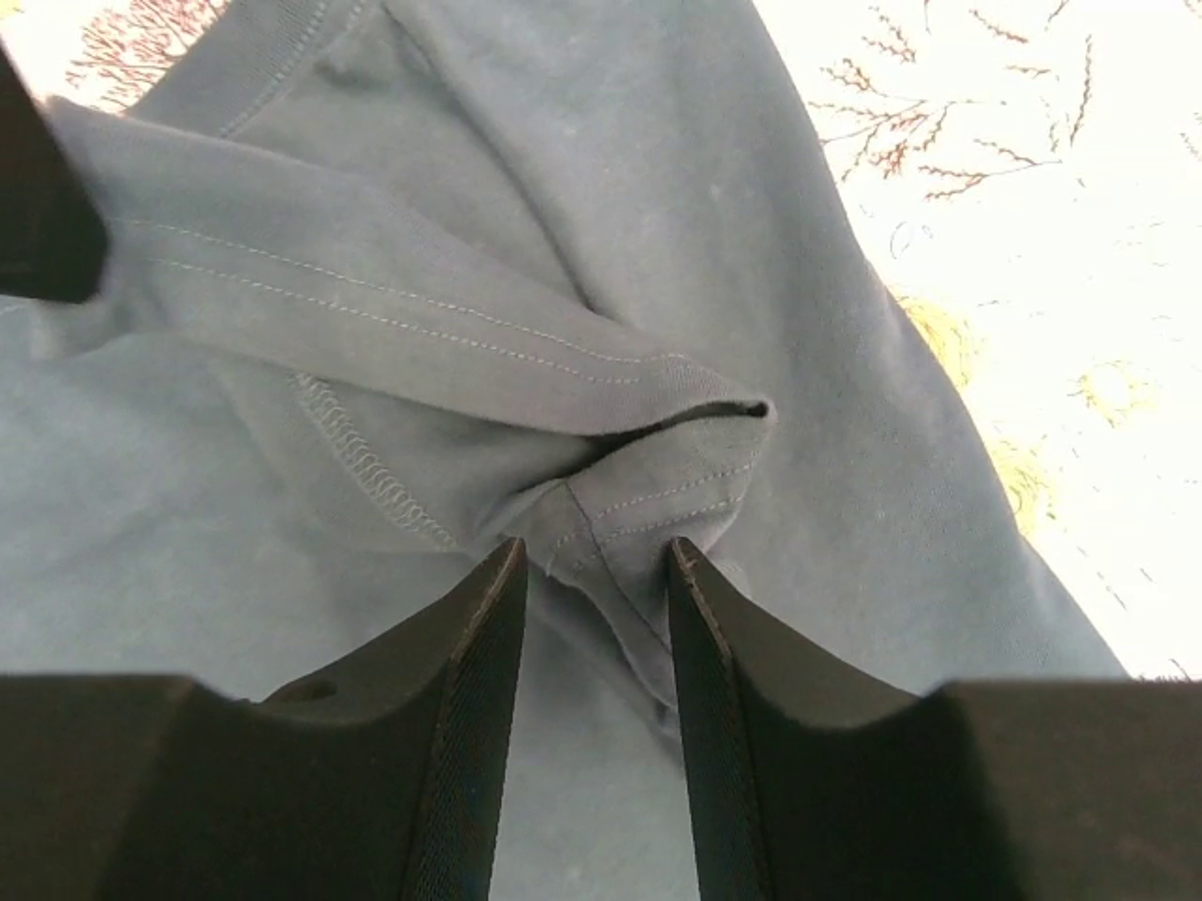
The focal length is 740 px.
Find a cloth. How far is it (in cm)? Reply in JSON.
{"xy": [511, 320], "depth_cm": 15.7}
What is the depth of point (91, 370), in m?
0.185
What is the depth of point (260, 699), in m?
0.185
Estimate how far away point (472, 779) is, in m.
0.089
